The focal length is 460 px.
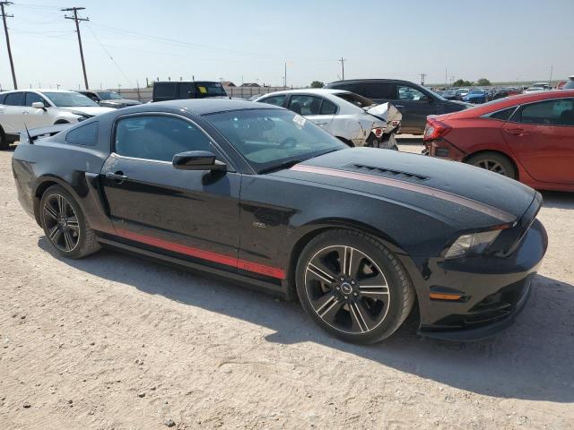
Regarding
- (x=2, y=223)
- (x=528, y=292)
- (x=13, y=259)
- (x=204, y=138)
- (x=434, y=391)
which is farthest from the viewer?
(x=2, y=223)

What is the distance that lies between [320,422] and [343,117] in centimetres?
638

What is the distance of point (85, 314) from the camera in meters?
3.37

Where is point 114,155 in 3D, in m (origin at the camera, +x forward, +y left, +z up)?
(3.95, 1.48, 0.51)

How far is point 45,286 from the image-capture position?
386 cm

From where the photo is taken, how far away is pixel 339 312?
117 inches

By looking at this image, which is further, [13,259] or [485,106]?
[485,106]

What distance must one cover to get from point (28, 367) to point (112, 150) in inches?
76.0

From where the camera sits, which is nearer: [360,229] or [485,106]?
[360,229]

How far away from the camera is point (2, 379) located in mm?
2654

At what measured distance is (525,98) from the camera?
242 inches

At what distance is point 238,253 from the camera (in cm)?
323

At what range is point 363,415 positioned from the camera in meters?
2.29

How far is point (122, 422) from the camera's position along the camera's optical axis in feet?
7.49

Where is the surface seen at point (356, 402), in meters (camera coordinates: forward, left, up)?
(2.38, -0.36, -0.97)

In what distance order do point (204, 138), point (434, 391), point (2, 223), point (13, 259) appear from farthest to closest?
point (2, 223) → point (13, 259) → point (204, 138) → point (434, 391)

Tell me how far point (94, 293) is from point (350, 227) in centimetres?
224

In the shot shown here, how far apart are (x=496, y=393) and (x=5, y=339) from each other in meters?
3.04

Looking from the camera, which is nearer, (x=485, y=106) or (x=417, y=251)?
(x=417, y=251)

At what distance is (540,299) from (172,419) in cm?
268

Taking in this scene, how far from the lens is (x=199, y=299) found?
3.58 meters

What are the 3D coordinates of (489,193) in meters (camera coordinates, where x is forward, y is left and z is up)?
(2.92, -1.28, 0.13)

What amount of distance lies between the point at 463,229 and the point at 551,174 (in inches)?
165
